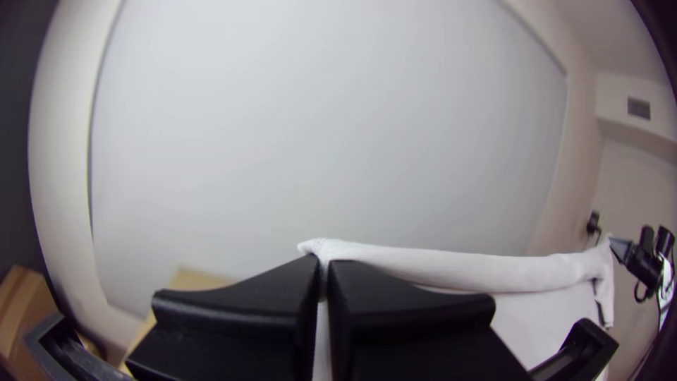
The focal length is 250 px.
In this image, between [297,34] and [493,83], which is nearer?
[297,34]

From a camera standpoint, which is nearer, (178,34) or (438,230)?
(178,34)

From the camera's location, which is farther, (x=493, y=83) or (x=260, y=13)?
(x=493, y=83)

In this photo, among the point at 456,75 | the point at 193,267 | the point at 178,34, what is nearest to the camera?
the point at 178,34

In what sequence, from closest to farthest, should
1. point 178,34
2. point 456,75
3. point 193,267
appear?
point 178,34
point 456,75
point 193,267

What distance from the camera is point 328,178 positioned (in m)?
0.620

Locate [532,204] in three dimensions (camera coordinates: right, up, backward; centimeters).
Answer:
(89.2, -4.7, -75.3)

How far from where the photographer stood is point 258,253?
664 mm

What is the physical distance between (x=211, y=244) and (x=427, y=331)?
2.292 feet

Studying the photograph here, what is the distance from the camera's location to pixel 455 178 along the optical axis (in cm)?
65.9

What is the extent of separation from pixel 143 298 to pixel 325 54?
3.268 feet

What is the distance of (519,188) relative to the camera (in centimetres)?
71.5

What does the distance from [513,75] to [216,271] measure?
116.5 centimetres

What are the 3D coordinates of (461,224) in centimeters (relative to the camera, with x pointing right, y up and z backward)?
(46.2, -10.5, -71.5)

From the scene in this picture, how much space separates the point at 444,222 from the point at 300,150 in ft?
1.622

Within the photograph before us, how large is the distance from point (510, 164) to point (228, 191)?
914 mm

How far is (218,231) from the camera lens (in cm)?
63.0

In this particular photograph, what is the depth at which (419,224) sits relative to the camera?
0.693 meters

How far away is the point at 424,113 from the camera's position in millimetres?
584

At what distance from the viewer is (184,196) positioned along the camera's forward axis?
0.587 m

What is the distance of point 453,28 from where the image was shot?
0.498 meters

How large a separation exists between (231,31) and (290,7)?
154 millimetres

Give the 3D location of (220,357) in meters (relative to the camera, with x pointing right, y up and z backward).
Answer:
(-0.018, -0.029, -0.033)
